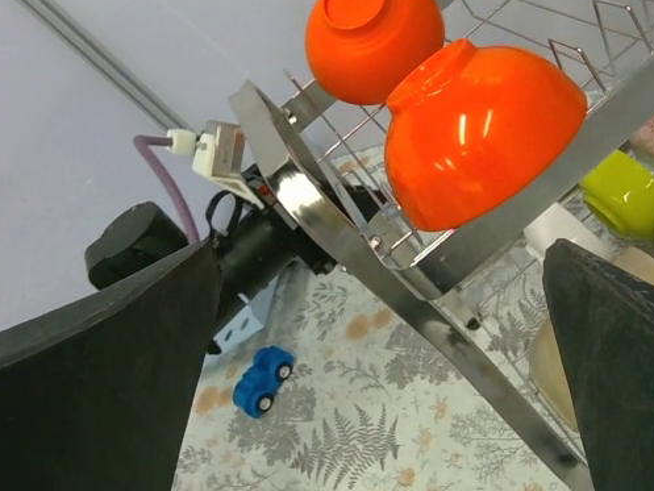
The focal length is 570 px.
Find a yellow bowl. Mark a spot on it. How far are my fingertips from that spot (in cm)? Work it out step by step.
Where the fingertips would meet: at (380, 252), depth ~ 14.9 cm
Yellow bowl: at (627, 198), depth ~ 52.6 cm
Forward = object depth - fingertip depth = 52.6 - 14.9 = 37.7 cm
Right of the fingertips ~ 22.7 cm
Down from the fingertips ~ -0.3 cm
Straight-line distance = sqrt(forward**2 + right**2 + down**2) = sqrt(37.7**2 + 22.7**2 + (-0.3)**2) = 44.0 cm
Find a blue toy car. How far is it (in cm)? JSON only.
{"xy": [263, 378], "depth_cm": 77.6}
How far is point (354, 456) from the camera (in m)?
0.66
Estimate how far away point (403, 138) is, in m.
0.28
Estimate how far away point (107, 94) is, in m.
1.01
